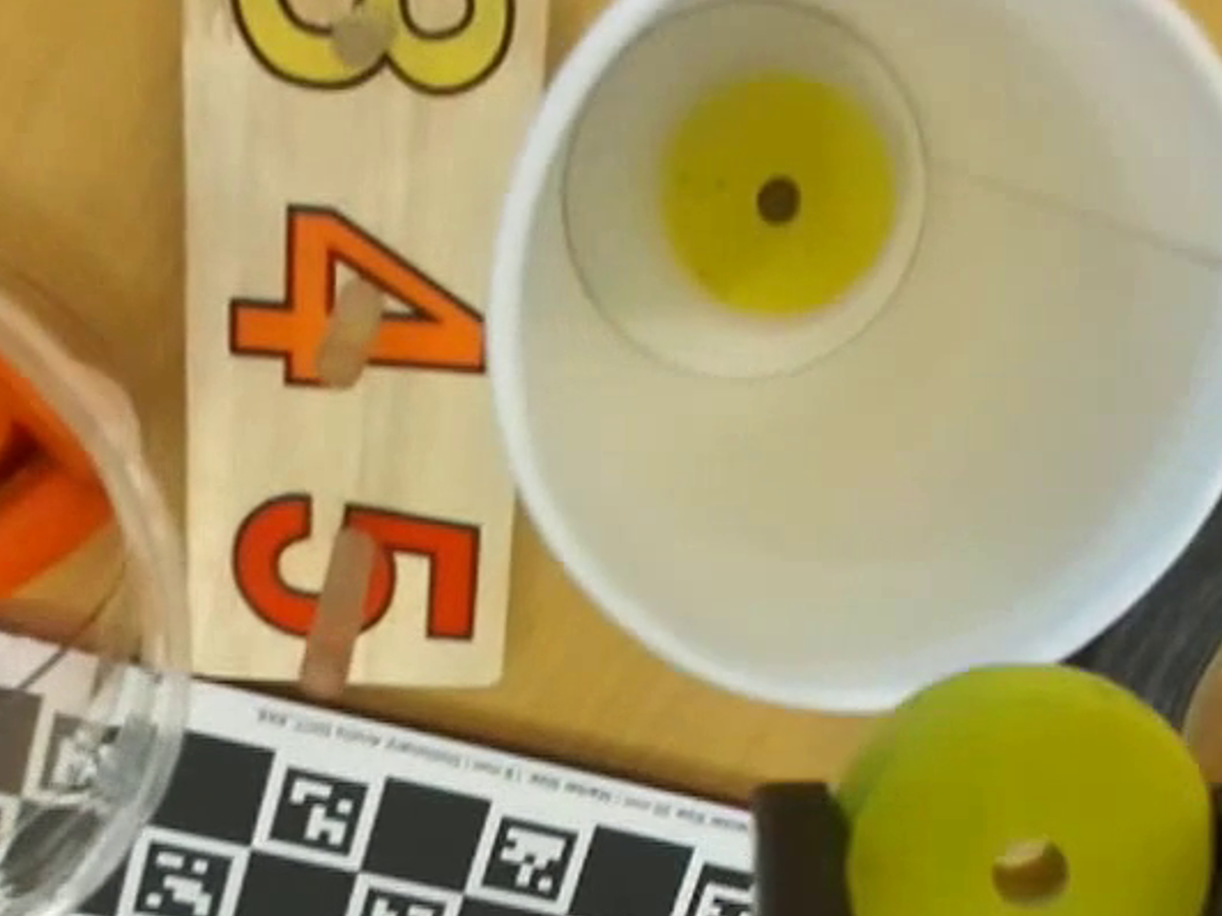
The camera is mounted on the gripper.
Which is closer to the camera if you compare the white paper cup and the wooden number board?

the white paper cup

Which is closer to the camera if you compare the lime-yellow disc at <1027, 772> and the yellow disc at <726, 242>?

the lime-yellow disc

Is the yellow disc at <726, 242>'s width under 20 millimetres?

no

